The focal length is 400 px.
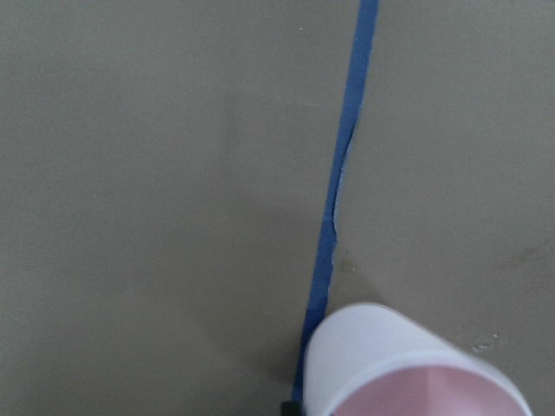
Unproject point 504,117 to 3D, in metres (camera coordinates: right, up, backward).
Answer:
(0.117, 0.048, -0.209)

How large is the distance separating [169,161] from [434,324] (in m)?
0.16

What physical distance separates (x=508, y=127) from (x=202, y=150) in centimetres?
15.8

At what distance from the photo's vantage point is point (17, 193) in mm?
201

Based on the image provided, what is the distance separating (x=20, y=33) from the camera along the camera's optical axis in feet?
0.65

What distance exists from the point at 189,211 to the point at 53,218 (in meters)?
0.07

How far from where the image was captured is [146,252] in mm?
204

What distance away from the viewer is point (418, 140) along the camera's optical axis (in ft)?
0.68

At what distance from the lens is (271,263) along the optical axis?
0.679ft

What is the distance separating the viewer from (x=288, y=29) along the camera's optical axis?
7.99 inches

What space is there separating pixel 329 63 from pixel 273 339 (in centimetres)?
14.4

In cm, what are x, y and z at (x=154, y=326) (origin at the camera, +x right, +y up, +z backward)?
(-6.3, -5.9, -20.6)

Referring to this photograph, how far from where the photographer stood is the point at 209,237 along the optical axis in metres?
0.20

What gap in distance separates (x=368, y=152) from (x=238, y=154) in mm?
67

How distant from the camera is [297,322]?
20.9cm

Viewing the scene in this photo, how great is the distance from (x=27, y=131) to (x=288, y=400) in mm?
190

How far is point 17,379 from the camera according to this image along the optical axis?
0.670 feet

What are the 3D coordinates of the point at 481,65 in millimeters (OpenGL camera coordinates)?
(105, 75, -207)
